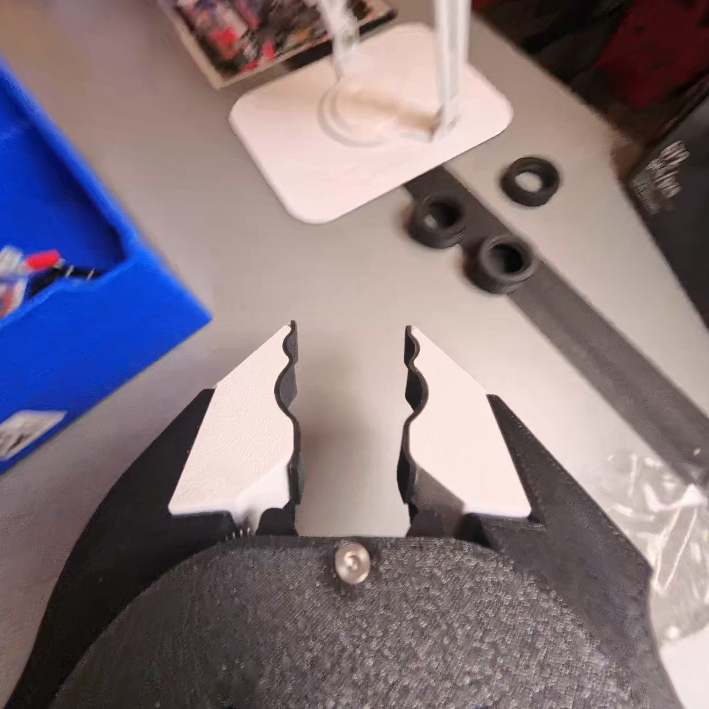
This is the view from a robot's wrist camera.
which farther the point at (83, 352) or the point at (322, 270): The point at (322, 270)
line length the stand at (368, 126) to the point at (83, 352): 27.6 cm
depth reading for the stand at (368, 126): 26.3 cm
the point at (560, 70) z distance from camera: 126.3 cm
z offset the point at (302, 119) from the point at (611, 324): 5.6 cm
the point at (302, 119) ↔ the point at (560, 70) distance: 167.2 cm
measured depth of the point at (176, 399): 21.3 cm
